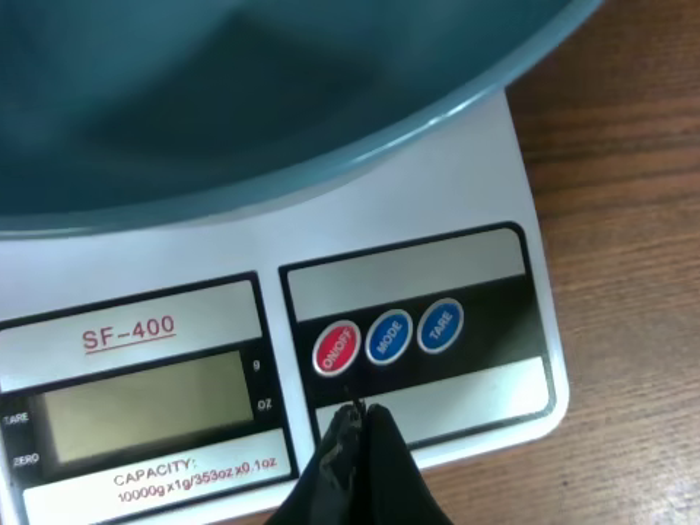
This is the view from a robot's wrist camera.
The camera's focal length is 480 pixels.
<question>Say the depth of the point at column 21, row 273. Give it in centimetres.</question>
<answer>Around 12.2 centimetres.</answer>
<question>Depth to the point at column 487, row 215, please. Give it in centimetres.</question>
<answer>It's about 13.1 centimetres away.</answer>
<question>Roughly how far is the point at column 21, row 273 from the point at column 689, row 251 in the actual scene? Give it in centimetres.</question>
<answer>Looks like 20.2 centimetres.</answer>
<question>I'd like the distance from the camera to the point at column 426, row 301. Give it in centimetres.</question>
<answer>That's 12.8 centimetres.</answer>
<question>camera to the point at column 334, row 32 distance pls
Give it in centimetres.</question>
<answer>I'd estimate 11.7 centimetres.</answer>
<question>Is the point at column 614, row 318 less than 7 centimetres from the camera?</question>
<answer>no</answer>
